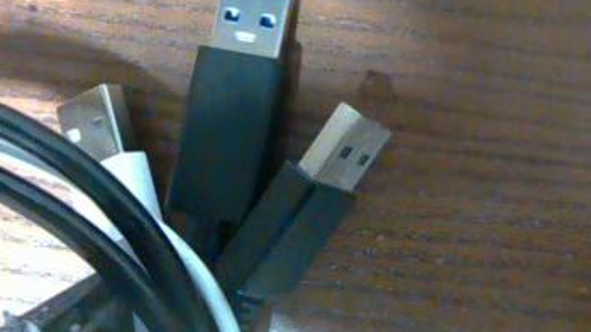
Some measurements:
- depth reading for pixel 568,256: 91 millimetres
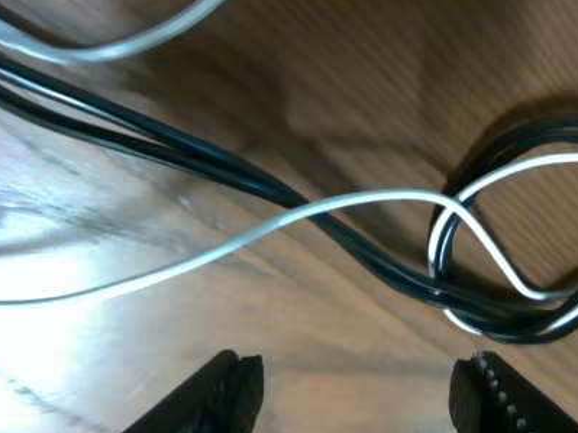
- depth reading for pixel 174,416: 69 millimetres
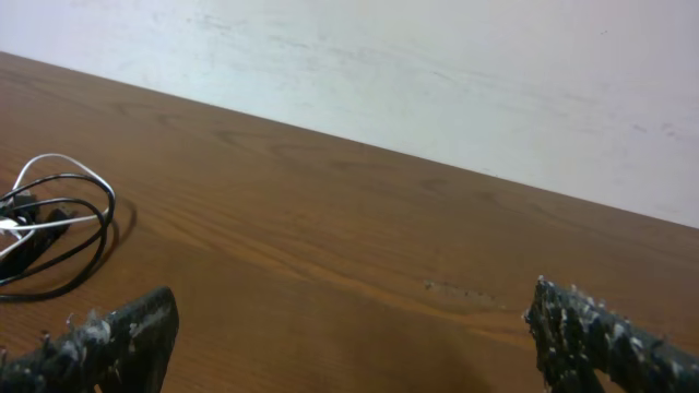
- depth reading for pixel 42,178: 389 millimetres
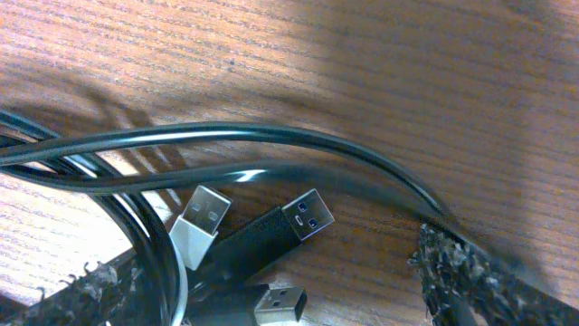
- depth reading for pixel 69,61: 98 millimetres
